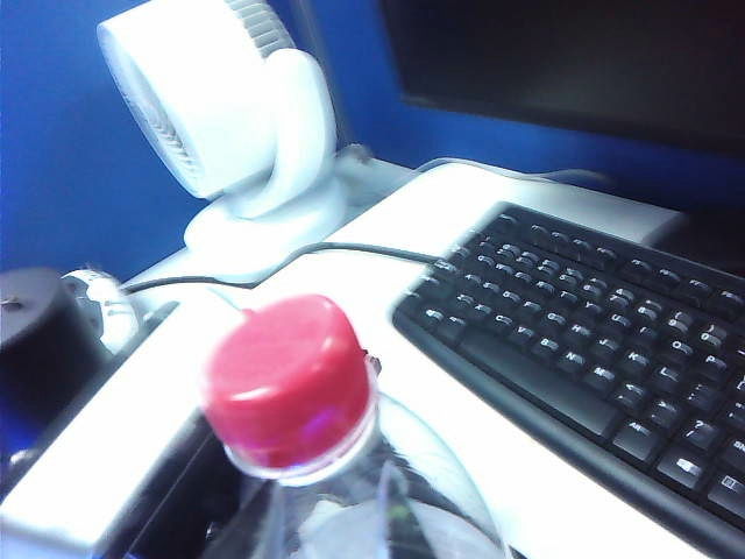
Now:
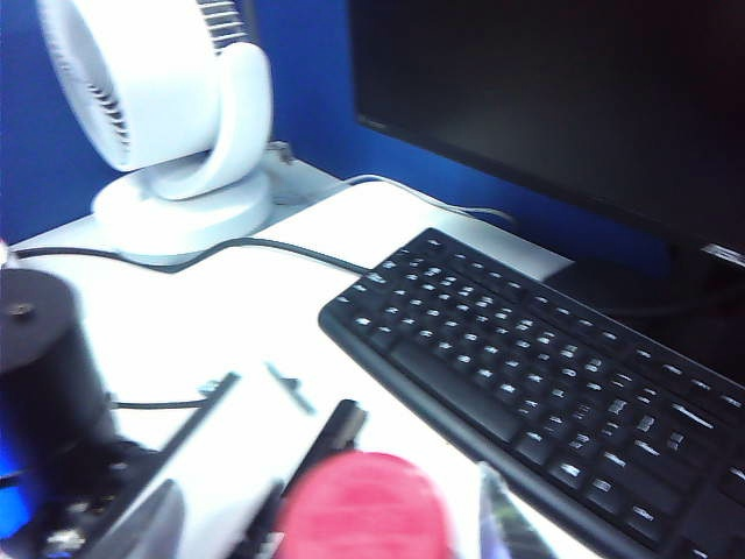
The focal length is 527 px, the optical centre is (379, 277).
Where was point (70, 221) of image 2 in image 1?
[173, 253]
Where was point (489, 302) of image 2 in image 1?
[574, 274]
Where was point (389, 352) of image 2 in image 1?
[460, 343]
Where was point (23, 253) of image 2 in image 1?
[132, 288]
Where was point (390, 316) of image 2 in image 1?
[460, 304]
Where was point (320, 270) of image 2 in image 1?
[391, 266]
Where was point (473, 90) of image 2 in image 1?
[509, 32]
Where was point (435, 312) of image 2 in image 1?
[511, 294]
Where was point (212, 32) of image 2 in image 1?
[256, 42]
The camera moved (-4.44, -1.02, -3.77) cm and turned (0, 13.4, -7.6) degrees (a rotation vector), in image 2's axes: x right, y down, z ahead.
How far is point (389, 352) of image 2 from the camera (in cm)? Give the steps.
Same point in image 1: (460, 343)
Lens distortion: small
Corrected for the turn = (460, 343) rotated by (0, -13.4, 7.6) degrees = (327, 344)
Parallax in x = 327 - 389 = -62 px
Pixels from centre = 327 - 379 = -52 px
Depth = (focal length × move right - pixels from centre × move ahead) / parallax = (527 × (-4.44) - (-52) × (-3.77)) / (-62) = (-2339.88 - 196.04) / (-62) = -2535.92 / (-62) = 40.9 cm
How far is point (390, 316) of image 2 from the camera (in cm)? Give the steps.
Same point in image 1: (460, 304)
Lens distortion: small
Corrected for the turn = (460, 304) rotated by (0, -13.4, 7.6) degrees = (332, 306)
Parallax in x = 332 - 390 = -58 px
Pixels from centre = 332 - 379 = -47 px
Depth = (focal length × move right - pixels from centre × move ahead) / parallax = (527 × (-4.44) - (-47) × (-3.77)) / (-58) = (-2339.88 - 177.19) / (-58) = -2517.07 / (-58) = 43.4 cm
